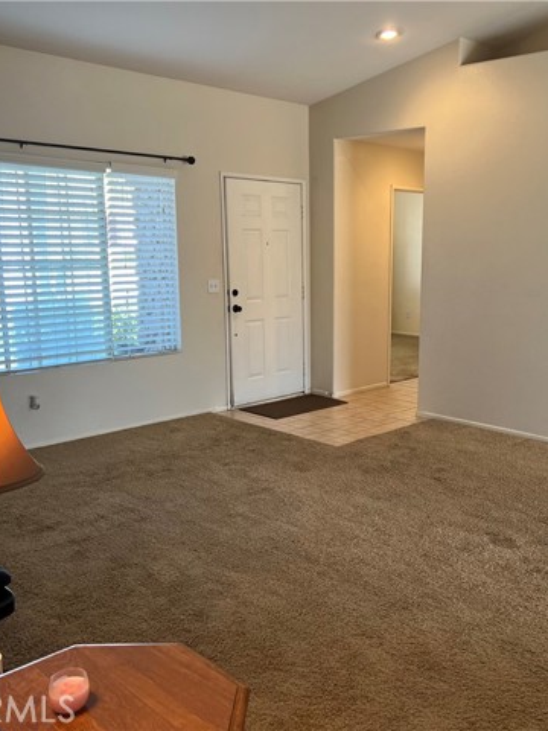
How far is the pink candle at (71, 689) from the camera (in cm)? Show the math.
Opposite edges: (70, 668), (70, 716)
Real size ≈ 10.0 cm
Apparent size = 716 - 668 = 48 px
Focal length ≈ 650 px
Depth = focal length × real size / apparent size = 650 × 10.0 / 48 = 135.4 cm
